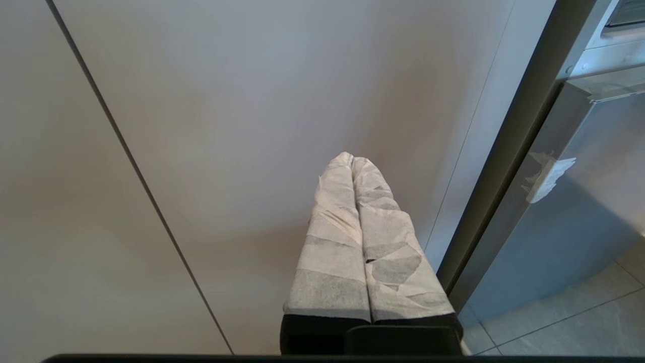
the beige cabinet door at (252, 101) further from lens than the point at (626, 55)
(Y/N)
N
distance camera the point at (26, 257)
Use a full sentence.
The camera sees the point at (26, 257) at a depth of 0.400 metres.
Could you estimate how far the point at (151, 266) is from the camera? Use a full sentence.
The z-distance from the camera to the point at (151, 266) is 0.484 metres.
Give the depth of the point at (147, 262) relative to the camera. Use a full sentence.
The point at (147, 262) appears at a camera distance of 0.476 metres.
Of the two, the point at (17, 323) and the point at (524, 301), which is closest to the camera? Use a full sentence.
From the camera's viewpoint, the closer of the point at (17, 323) and the point at (524, 301) is the point at (17, 323).
